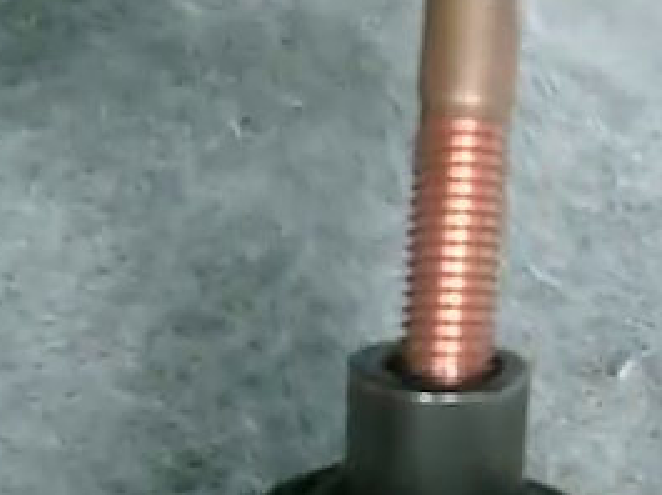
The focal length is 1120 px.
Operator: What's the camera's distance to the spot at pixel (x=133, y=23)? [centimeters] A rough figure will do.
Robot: 26 centimeters, roughly.
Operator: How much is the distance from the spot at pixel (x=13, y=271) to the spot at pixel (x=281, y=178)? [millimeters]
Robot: My estimate is 54 millimeters.
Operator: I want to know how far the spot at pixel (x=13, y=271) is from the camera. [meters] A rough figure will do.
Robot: Approximately 0.21 meters.
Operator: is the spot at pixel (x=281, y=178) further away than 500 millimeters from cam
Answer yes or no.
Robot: No.
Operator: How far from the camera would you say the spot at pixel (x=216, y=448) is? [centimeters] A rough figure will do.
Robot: Maybe 20 centimeters.
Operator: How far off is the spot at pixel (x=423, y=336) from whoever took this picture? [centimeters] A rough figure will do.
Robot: The spot at pixel (x=423, y=336) sits about 11 centimeters away.
